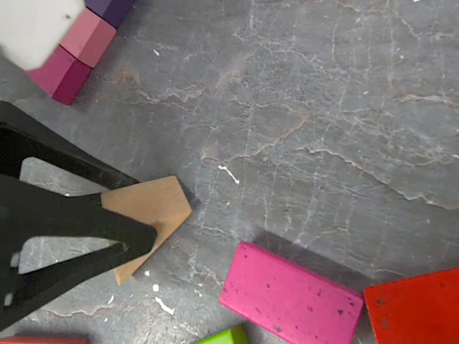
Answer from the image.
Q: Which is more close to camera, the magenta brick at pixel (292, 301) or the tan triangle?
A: magenta brick
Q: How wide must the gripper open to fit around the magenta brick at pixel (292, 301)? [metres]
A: 0.029
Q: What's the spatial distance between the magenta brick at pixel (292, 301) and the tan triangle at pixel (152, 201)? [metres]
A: 0.086
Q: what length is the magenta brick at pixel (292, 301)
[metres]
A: 0.059
